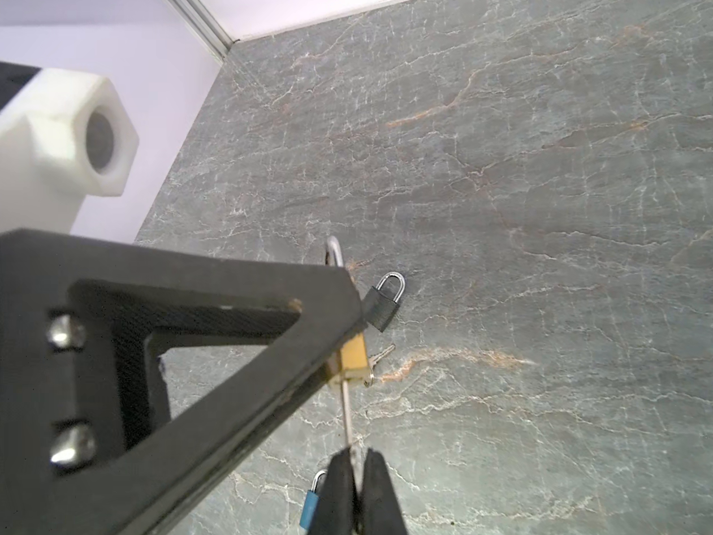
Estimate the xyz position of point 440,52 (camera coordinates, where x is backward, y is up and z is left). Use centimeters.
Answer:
(-44.2, 23.6, -9.9)

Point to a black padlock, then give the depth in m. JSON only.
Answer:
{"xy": [386, 298], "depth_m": 0.346}

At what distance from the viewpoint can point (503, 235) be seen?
326 mm

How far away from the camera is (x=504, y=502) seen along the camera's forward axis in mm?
259

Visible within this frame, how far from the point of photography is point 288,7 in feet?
2.048

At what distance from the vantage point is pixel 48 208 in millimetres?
124

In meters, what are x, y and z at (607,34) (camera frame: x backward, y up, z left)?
(-0.350, 0.203, -0.233)

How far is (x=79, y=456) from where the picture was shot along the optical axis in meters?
0.069

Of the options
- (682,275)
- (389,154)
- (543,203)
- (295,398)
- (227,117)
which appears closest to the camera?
(295,398)

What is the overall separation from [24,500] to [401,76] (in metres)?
0.483

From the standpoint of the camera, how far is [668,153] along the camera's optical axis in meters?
0.289

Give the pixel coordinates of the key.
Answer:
(346, 419)

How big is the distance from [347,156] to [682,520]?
1.300 ft

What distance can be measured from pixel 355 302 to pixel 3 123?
11.3 cm

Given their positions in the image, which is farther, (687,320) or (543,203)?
(543,203)

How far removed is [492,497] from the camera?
26.3cm

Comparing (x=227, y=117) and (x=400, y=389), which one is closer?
(x=400, y=389)

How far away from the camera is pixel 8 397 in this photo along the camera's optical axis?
0.226 feet

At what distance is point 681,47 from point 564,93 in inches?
3.51
